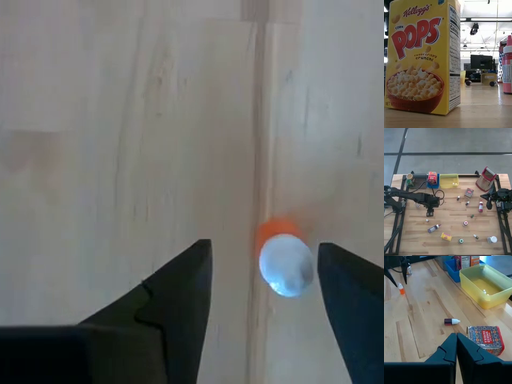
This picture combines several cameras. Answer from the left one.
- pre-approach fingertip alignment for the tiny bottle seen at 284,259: right 6 mm, then down 2 mm
